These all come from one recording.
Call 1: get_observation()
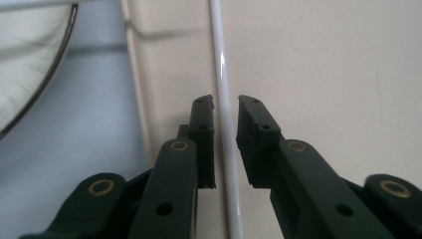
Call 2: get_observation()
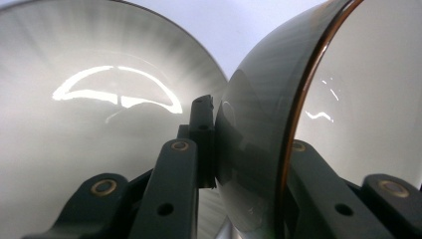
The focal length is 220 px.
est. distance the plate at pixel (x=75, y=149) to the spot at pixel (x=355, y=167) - 208 mm.
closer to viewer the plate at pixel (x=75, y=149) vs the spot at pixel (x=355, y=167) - The plate at pixel (x=75, y=149).
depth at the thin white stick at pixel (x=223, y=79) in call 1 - 122 mm.
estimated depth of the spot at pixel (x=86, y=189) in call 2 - 60 mm.
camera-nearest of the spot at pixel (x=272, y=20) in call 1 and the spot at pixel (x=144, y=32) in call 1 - The spot at pixel (x=144, y=32) in call 1.
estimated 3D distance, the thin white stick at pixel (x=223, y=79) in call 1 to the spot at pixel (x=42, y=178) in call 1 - 103 mm.
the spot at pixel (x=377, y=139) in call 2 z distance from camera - 165 mm.
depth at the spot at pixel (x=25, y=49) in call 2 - 123 mm.
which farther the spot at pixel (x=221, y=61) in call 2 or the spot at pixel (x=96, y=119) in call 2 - The spot at pixel (x=221, y=61) in call 2.
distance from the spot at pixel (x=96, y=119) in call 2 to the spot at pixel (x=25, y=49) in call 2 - 54 mm.
